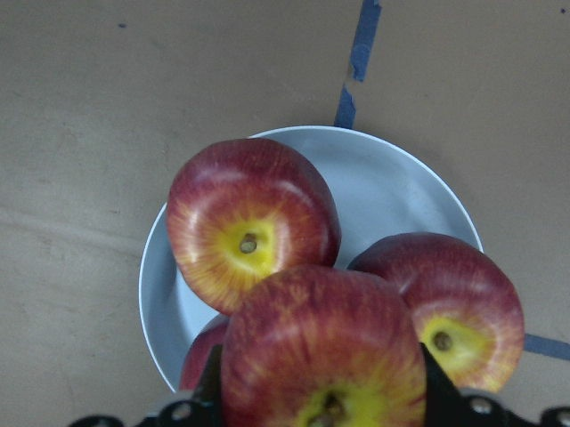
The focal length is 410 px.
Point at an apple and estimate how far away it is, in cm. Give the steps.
Position in the image: (321, 351)
Edge pixels: (223, 346), (419, 346)
Apparent span = 419 - 223 = 196 px
Physical span ≈ 5.8 cm
Distance = focal length · physical span / apparent span = 410 · 5.8 / 196 = 12.1 cm
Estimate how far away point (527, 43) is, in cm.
20.6
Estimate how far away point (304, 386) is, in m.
0.11
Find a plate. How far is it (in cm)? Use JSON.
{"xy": [386, 193], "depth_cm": 21.5}
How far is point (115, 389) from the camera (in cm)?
25.1
